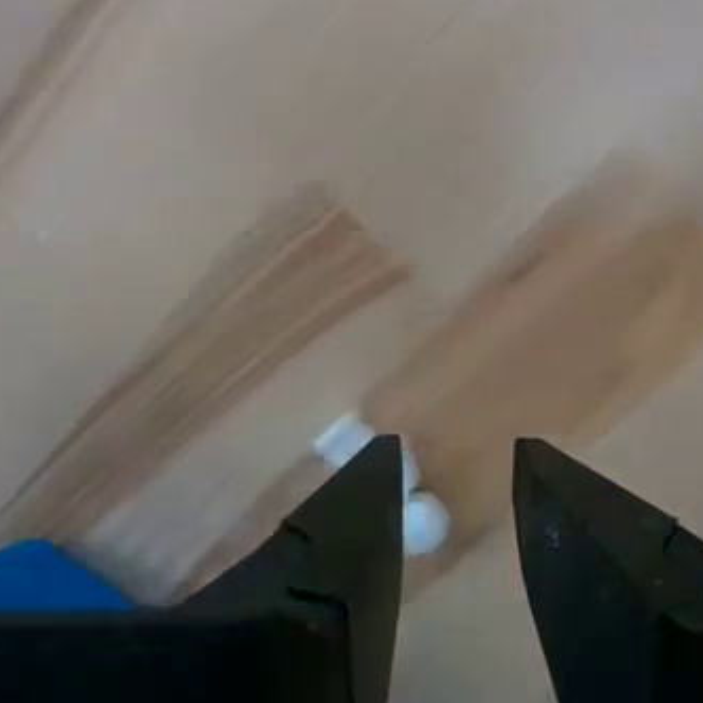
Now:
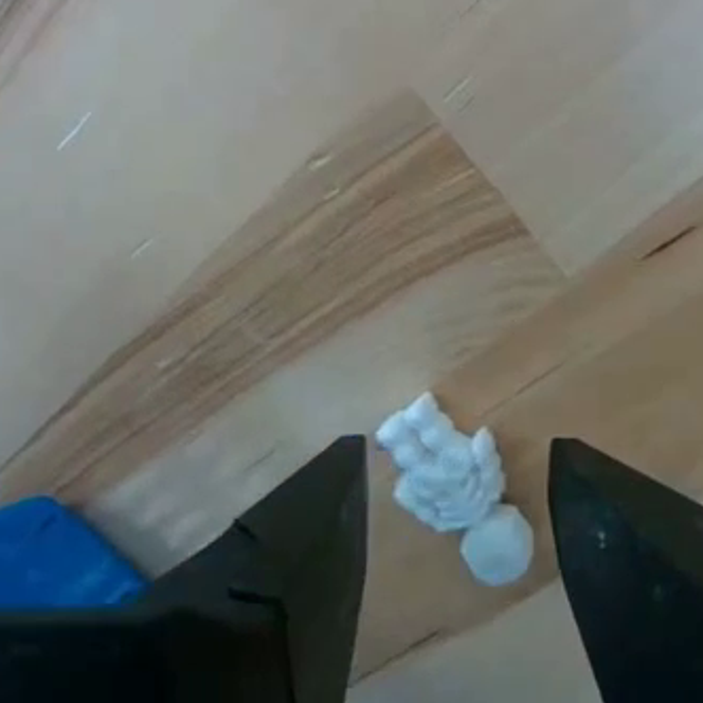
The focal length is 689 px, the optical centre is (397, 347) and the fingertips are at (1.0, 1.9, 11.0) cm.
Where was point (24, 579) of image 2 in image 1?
[35, 605]
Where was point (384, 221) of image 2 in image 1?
[305, 278]
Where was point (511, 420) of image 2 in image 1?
[418, 424]
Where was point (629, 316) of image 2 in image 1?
[498, 331]
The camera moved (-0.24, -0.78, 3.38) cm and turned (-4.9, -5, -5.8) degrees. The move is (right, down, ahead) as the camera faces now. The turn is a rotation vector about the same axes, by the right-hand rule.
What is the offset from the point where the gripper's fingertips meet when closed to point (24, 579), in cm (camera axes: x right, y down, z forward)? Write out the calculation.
In image 1: (35, 605)
Lens distortion: small
Without the rotation = (35, 605) rotated by (4.9, 5, 5.8) degrees = (97, 499)
Parallax in y = 499 - 579 = -80 px
Pixels from centre = 499 - 347 = 152 px
Depth = (focal length * move down - pixels from centre * move ahead) / parallax = (689 * (-0.78) - 152 * 3.38) / (-80) = (-537.42 - 513.76) / (-80) = -1051.18 / (-80) = 13.1 cm
Right of the camera = (x - centre x) * depth / focal length = (24 - 397) * 13.1 / 689 = -7.1 cm
Down from the camera = (y - centre y) * depth / focal length = (579 - 347) * 13.1 / 689 = 4.4 cm
Offset = (right, down, depth) - fingertips = (-7.1, 4.4, 13.1) - (1.0, 1.9, 11.0) = (-8.1, 2.5, 2.1) cm
Between the fingers? no
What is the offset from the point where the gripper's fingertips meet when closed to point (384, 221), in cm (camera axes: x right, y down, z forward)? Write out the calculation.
In image 1: (305, 278)
Lens distortion: small
Without the rotation = (305, 278) rotated by (4.9, 5, 5.8) degrees = (375, 213)
Parallax in x = 375 - 384 = -9 px, too small to triangulate
Depth ≈ 11.5 cm
Right of the camera = (x - centre x) * depth / focal length = (384 - 397) * 11.5 / 689 = -0.2 cm
Down from the camera = (y - centre y) * depth / focal length = (221 - 347) * 11.5 / 689 = -2.1 cm
Offset = (right, down, depth) - fingertips = (-0.2, -2.1, 11.5) - (1.0, 1.9, 11.0) = (-1.2, -4.0, 0.5) cm
Between the fingers? no
